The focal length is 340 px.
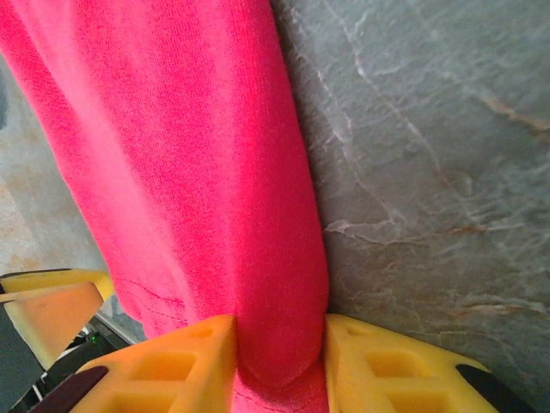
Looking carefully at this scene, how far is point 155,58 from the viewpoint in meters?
0.08

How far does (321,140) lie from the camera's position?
0.224ft

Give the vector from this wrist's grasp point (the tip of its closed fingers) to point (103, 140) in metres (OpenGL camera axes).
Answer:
(-0.062, 0.058, -0.025)

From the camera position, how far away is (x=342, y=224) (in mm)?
74

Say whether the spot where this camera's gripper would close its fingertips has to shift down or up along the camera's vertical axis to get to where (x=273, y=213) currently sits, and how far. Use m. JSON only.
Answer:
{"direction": "up", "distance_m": 0.033}

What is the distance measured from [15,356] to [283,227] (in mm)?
154

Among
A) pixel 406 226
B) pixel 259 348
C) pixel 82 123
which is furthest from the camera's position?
pixel 82 123

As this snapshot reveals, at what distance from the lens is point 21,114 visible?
9.98 inches

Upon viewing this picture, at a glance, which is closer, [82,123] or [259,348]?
[259,348]

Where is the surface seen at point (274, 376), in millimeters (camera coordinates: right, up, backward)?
(-1, -44, -85)

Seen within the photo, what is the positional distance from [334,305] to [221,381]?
33 mm

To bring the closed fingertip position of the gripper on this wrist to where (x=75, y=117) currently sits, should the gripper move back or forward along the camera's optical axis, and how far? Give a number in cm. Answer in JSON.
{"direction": "forward", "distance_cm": 3.8}

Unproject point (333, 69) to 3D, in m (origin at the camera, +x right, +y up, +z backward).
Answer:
(0.010, 0.024, -0.060)

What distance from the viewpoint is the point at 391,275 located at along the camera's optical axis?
0.07 m

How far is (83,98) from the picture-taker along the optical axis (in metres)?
0.11

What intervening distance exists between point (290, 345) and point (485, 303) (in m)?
0.04

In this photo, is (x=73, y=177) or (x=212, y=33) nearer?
(x=212, y=33)

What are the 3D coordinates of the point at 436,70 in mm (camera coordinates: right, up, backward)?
(23, 19, -49)

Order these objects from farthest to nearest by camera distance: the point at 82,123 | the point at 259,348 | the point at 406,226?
the point at 82,123 > the point at 259,348 > the point at 406,226

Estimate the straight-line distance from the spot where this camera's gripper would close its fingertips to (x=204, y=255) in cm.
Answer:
3.0

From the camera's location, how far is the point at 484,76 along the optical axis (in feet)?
0.15

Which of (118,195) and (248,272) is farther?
(118,195)

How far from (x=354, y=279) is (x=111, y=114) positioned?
0.08 metres

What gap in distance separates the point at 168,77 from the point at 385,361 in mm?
81

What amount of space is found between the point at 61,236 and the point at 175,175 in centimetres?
33.7

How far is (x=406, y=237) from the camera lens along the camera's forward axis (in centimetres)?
6.4

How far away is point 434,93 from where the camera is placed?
5.0cm
